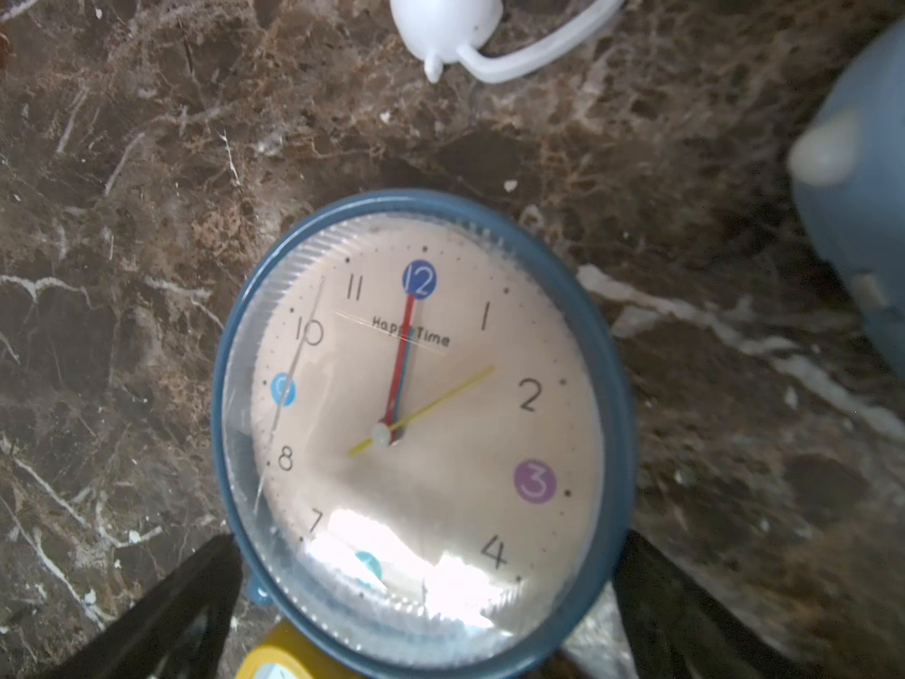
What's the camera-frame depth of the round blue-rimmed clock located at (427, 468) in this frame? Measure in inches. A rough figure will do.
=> 4 inches
